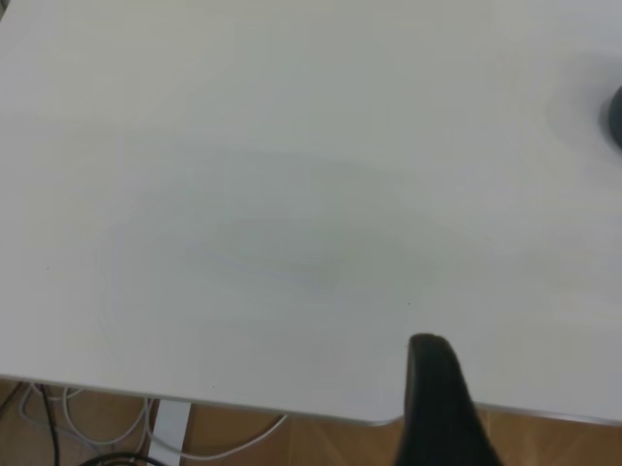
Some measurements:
How far off is pixel (224, 367) from whoever took this picture?
A. 0.099 meters
B. 0.048 meters
C. 0.202 meters
D. 0.414 meters
D

Q: distance between pixel (224, 367) and pixel (549, 306)?
A. 0.782 meters
B. 0.249 meters
C. 0.365 meters
D. 0.534 meters
B

How far apart, point to point, are pixel (240, 321) and pixel (422, 247)?
A. 0.279 meters
B. 0.154 meters
B

How far from the camera would you say pixel (549, 306) is?
A. 0.808 meters
B. 0.460 meters
C. 1.420 meters
D. 2.496 meters
B

Say the depth of pixel (422, 247).
A. 0.470 meters
B. 0.124 meters
C. 0.193 meters
D. 0.301 meters
A

